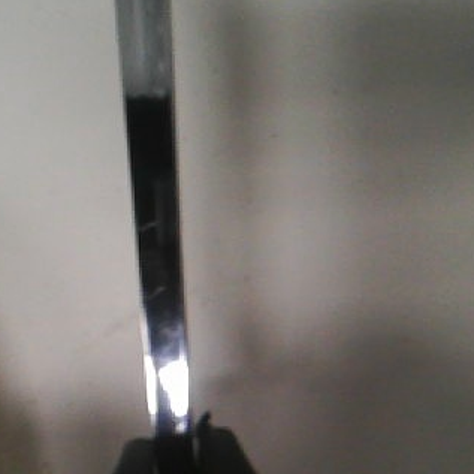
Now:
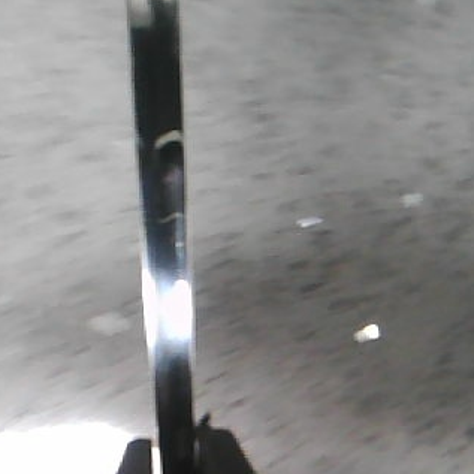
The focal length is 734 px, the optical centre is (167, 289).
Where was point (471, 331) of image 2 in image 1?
out of view
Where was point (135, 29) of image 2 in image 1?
moved
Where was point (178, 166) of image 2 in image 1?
moved
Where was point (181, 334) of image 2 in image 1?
moved
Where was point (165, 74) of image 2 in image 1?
moved
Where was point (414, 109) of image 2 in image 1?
out of view
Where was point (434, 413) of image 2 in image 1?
out of view
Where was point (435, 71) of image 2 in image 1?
out of view
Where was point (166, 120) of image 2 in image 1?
moved
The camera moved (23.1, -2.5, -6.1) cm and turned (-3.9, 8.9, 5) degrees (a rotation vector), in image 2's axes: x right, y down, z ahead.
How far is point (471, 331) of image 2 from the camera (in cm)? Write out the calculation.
Same point in image 1: out of view, so can't triangulate
Depth ~ 19.2 cm
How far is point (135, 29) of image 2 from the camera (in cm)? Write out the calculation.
Same point in image 1: it moved, so can't triangulate
Depth ~ 8.4 cm
